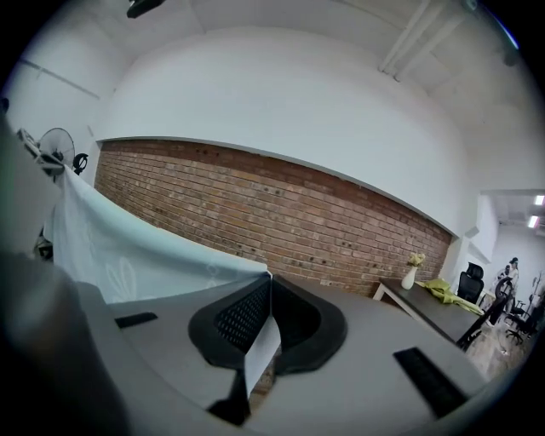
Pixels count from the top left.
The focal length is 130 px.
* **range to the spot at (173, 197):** 97 centimetres
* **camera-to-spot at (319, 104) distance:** 71 centimetres
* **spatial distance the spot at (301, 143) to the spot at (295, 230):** 60 centimetres
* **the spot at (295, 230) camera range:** 94 centimetres
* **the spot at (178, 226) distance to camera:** 98 centimetres
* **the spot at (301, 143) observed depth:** 75 centimetres
